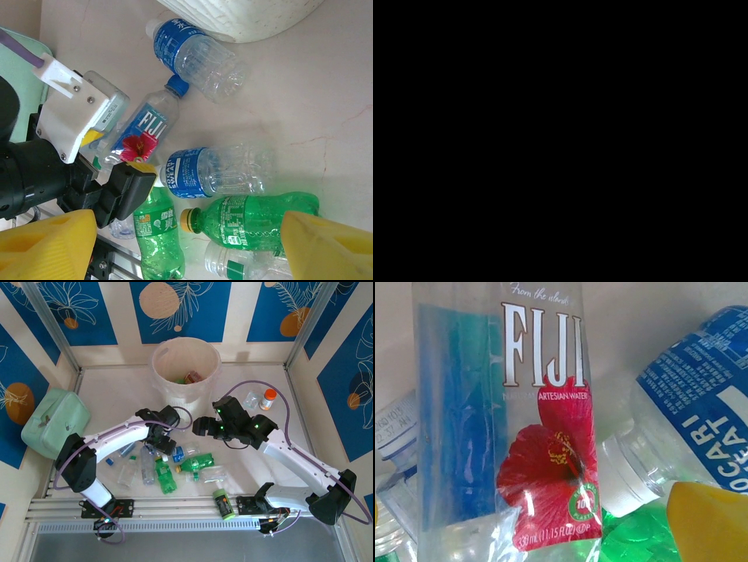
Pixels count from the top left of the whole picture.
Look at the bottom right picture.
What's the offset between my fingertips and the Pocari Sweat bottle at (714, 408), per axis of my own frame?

right: 2.4 in / up: 0.9 in / forward: 0.6 in

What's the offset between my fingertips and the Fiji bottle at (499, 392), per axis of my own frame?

left: 0.2 in / up: 1.3 in / forward: 0.3 in

